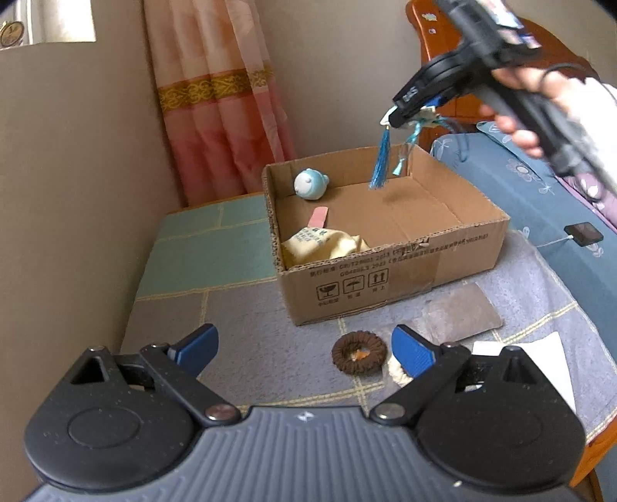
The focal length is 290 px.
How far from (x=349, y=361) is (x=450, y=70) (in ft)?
0.871

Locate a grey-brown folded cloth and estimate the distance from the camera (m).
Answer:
[458, 313], 0.250 m

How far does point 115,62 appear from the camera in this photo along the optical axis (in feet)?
1.121

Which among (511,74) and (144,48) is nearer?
(511,74)

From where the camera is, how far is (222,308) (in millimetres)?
313

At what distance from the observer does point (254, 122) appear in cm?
67.3

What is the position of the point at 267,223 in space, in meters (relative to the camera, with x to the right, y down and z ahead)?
(-0.059, -0.055, 0.428)

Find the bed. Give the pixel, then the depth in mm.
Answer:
(540, 201), 612 mm

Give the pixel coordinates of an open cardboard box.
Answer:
(390, 270)

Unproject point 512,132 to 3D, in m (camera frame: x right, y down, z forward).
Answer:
(0.200, -0.123, 0.204)

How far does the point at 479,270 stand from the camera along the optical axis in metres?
0.295

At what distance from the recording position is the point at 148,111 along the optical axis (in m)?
0.515

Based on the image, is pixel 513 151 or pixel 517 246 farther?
pixel 513 151

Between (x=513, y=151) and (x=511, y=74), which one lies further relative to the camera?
(x=513, y=151)

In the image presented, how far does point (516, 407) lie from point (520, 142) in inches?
10.36

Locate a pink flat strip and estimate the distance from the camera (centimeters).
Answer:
(319, 216), 39.7 centimeters

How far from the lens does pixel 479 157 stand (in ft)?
2.705

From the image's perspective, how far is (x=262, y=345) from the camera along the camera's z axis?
273mm

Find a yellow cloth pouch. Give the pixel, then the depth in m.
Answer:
(324,245), 0.299 m

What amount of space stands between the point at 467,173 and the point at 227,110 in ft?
2.577

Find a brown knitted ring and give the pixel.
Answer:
(358,353)

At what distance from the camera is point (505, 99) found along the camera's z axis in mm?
191

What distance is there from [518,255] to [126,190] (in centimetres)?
60.2
